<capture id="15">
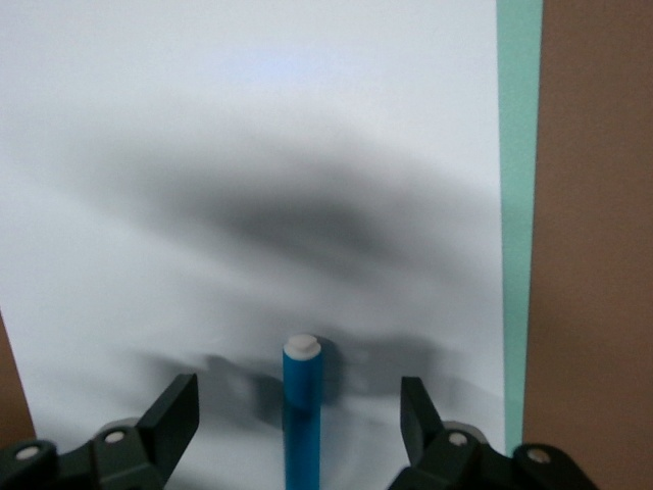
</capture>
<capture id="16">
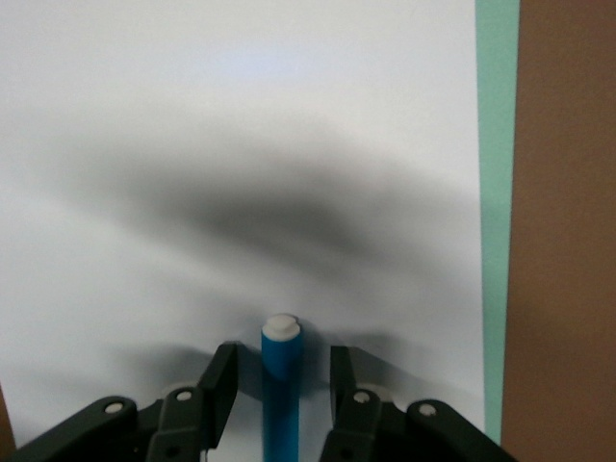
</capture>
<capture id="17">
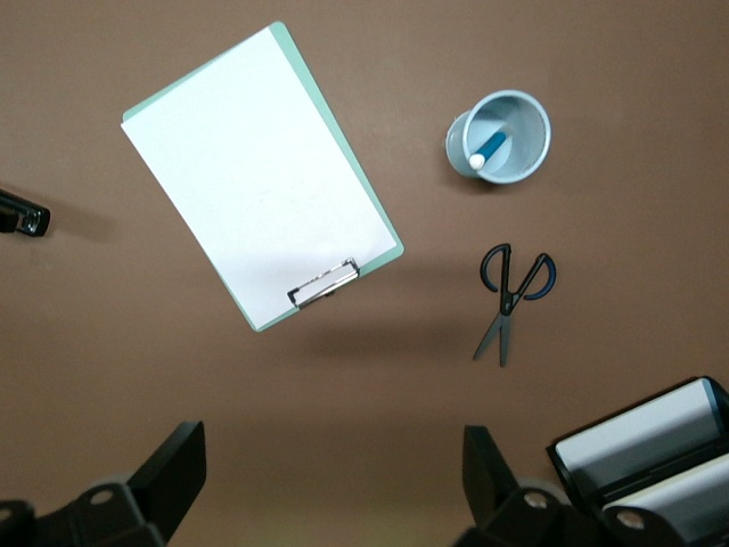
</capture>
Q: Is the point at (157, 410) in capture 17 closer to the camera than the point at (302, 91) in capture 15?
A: No.
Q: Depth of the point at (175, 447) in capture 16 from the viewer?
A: 8.8 centimetres.
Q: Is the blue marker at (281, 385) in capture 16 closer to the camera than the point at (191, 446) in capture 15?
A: Yes.
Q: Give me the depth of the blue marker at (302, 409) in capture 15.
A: 16.0 centimetres.
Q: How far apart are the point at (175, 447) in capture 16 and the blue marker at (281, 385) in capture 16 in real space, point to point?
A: 6.2 centimetres.
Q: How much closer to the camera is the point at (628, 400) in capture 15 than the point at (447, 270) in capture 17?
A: 38.9 centimetres.
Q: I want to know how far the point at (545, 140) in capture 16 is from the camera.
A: 14.5 centimetres.
